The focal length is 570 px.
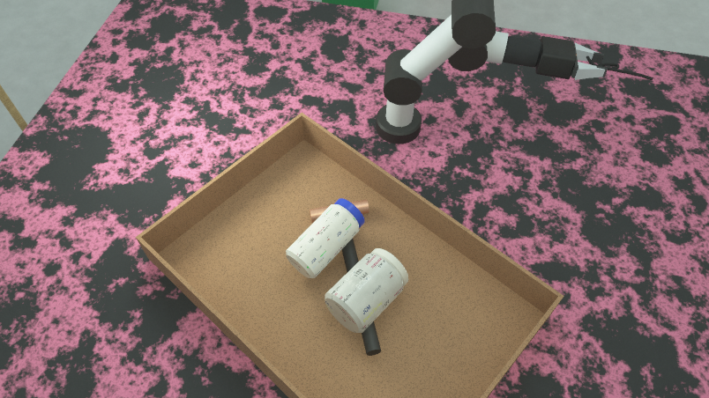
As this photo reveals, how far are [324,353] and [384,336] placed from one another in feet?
0.34

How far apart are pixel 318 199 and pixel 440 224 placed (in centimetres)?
24.4

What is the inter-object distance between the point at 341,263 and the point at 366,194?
162 millimetres

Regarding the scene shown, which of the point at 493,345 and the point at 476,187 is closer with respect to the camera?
the point at 493,345

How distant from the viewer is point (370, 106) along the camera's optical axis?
1.25 meters

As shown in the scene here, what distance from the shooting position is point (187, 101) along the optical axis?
1260mm

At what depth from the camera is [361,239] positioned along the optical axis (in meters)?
1.05

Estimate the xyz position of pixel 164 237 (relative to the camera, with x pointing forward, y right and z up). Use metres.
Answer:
(1.020, -0.343, -0.069)

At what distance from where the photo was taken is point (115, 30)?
1400mm

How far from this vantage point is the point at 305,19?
1428mm

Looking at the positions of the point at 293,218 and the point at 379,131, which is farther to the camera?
the point at 379,131

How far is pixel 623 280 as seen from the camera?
3.315ft

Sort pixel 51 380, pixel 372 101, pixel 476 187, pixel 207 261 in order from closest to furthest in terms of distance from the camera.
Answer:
pixel 51 380, pixel 207 261, pixel 476 187, pixel 372 101

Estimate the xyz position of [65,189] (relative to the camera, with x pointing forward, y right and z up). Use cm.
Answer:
(111.8, -57.2, 1.8)

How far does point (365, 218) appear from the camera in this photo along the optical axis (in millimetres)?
1079

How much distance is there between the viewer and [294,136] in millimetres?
1159

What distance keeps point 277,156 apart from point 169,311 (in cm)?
37.0
